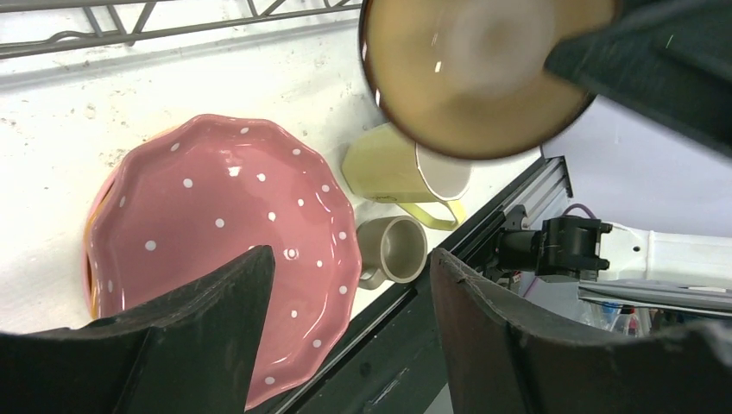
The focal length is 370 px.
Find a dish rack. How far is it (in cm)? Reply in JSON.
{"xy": [69, 39], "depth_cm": 24.1}
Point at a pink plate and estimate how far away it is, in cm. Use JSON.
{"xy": [224, 189], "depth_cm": 26.2}
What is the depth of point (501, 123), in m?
0.178
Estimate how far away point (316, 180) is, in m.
0.314
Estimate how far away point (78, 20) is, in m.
0.244
